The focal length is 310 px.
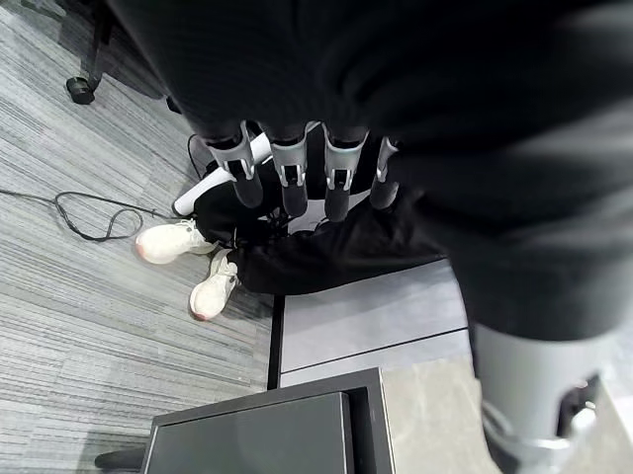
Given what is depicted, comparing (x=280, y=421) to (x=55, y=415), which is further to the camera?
(x=55, y=415)

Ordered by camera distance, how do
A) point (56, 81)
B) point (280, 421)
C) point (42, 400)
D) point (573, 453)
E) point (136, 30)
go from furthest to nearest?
point (56, 81) > point (42, 400) > point (280, 421) > point (573, 453) > point (136, 30)

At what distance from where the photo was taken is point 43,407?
20.28 inches

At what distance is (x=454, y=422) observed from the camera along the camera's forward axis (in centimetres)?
25.6

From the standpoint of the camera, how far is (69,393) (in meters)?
0.552

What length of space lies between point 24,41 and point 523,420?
3.626ft

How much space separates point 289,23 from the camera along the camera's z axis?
0.051 m

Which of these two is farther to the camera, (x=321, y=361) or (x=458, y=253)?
(x=321, y=361)

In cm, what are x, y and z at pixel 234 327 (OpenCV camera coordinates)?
(-25.8, 20.6, 90.1)

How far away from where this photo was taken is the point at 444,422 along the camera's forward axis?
0.855ft

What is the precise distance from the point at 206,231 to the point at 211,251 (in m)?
0.082

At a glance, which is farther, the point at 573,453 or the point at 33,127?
the point at 33,127

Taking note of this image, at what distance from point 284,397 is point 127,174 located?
73.4 centimetres

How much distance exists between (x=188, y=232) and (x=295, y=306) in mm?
426

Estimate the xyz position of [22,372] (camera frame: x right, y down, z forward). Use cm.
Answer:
(-50.3, 19.3, 51.0)

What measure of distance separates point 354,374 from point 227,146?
276 millimetres

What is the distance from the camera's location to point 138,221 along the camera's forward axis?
77.4cm

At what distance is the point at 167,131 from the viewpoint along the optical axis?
0.948 metres

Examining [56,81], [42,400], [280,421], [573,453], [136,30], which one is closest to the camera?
[136,30]

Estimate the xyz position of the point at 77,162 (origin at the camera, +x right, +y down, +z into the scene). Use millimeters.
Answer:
(-565, -219, 707)

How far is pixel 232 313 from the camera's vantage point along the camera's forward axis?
91.0 cm

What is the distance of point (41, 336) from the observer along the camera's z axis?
54.8cm

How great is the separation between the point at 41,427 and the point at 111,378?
0.411ft
